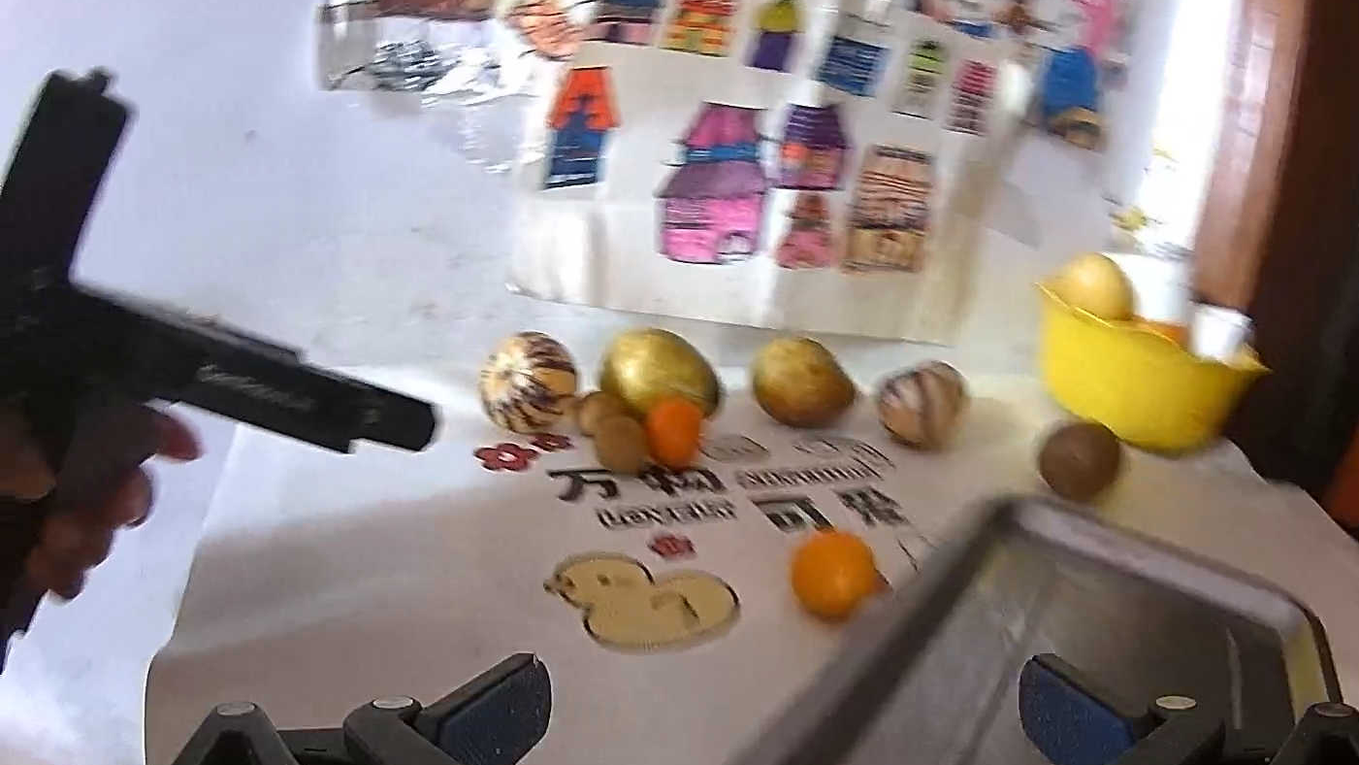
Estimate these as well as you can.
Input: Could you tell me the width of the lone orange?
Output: about 34 mm
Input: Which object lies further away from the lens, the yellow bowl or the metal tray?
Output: the yellow bowl
